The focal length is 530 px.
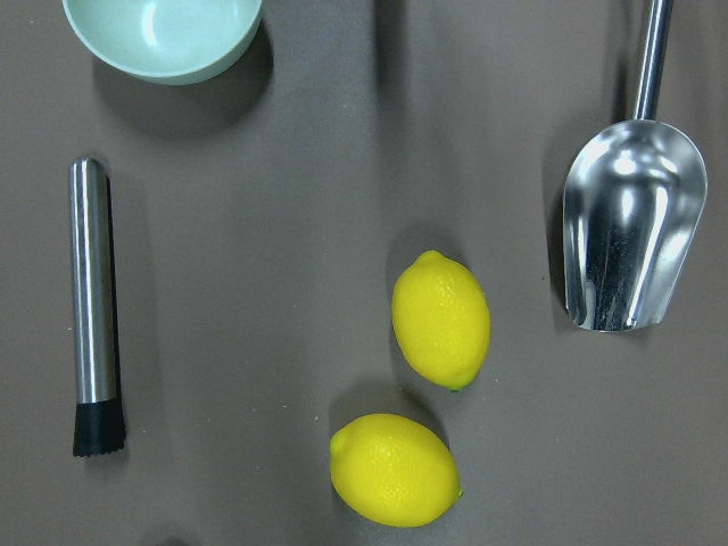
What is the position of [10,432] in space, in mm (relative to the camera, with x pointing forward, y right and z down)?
(376, -255, 116)

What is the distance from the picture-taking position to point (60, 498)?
0.373 meters

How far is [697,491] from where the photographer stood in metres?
0.382

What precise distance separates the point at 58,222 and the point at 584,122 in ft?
1.315

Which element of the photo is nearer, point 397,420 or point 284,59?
point 397,420

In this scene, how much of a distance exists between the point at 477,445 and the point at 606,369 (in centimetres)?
11.1

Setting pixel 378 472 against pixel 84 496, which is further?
pixel 84 496

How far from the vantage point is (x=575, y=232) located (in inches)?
14.73

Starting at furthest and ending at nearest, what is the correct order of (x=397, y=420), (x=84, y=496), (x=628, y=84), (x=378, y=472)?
(x=628, y=84), (x=84, y=496), (x=397, y=420), (x=378, y=472)

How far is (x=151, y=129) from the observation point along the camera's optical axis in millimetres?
394

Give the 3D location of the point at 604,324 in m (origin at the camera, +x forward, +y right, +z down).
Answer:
(0.385, 0.175, 0.039)

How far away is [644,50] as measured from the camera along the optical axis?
35.3 cm

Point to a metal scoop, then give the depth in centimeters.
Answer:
(631, 228), 37.1 centimeters

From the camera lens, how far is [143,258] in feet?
1.269

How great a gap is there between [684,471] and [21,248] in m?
0.513

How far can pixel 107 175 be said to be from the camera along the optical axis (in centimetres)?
39.0

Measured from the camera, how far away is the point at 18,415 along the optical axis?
1.237 ft

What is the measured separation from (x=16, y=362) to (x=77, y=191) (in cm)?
13.2
